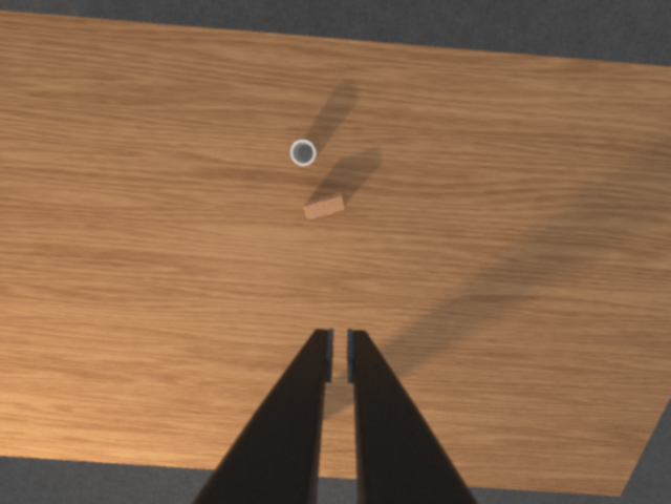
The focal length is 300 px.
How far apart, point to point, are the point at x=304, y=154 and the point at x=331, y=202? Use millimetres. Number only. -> 84
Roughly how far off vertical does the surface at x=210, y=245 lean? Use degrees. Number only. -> 90
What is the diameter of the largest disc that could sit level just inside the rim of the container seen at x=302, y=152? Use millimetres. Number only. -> 27
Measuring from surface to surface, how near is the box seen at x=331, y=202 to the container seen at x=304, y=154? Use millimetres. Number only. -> 51
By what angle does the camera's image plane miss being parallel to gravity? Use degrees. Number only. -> 73
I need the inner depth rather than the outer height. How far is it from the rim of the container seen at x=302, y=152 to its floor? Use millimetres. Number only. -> 41
